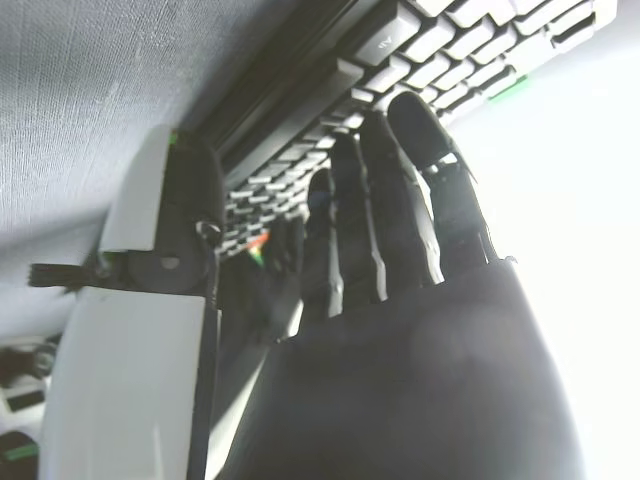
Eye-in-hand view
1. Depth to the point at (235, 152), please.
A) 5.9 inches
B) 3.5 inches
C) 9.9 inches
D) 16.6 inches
A
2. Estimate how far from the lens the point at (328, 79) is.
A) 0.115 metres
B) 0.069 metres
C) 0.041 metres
A
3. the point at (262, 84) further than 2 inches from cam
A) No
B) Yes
B
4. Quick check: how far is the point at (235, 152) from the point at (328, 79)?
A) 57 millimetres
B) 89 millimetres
A
